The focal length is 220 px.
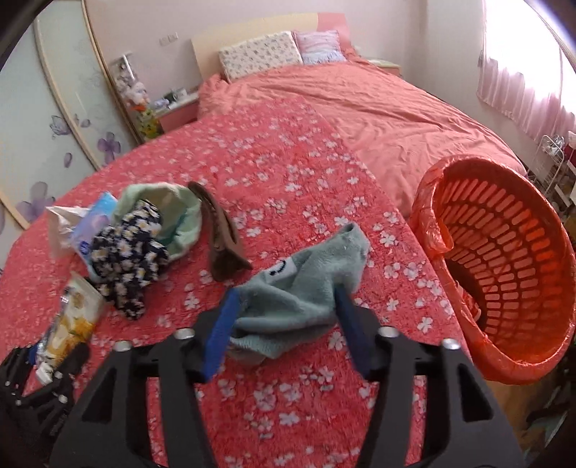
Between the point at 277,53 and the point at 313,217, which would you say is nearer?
the point at 313,217

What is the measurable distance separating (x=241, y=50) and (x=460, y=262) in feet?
6.676

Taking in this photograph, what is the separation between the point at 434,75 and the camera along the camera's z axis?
1722 mm

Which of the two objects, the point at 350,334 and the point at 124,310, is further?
the point at 124,310

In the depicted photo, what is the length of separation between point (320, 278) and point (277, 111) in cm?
29.2

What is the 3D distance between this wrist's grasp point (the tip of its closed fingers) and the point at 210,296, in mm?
55

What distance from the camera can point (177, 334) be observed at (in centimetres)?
7.2

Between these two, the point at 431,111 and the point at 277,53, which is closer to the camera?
the point at 431,111

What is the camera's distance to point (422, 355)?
6.1cm

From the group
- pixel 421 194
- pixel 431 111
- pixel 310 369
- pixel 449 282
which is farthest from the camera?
pixel 431 111

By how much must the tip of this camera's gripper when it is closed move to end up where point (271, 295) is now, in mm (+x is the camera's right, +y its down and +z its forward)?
(-9, -7, -22)

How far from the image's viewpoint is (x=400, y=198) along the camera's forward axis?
1.641 ft

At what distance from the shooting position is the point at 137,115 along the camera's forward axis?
59.95 inches

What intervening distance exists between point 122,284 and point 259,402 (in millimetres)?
113

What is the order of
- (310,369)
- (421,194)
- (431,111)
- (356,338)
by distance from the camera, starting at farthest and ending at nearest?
(431,111), (421,194), (310,369), (356,338)

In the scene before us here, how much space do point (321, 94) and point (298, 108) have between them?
0.924 meters

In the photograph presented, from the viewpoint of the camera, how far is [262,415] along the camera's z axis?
0.092m

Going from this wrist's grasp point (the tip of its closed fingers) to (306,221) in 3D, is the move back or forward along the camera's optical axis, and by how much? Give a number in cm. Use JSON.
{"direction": "forward", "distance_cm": 4.0}

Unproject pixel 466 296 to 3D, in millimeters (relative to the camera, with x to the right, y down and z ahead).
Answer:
(330, 113, 298)

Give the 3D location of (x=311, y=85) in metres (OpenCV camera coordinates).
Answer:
(0.149, -0.917, 1.142)

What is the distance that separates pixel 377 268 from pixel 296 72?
1.776 metres

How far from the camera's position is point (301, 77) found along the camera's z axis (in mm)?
1291

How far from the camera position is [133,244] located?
4.68 inches

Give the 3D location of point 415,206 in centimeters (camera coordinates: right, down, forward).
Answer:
(12.0, -2.7, 18.3)

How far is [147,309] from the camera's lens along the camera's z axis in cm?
13.9

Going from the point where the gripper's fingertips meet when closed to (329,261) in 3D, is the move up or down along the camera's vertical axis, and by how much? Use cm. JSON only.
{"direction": "up", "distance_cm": 2.2}
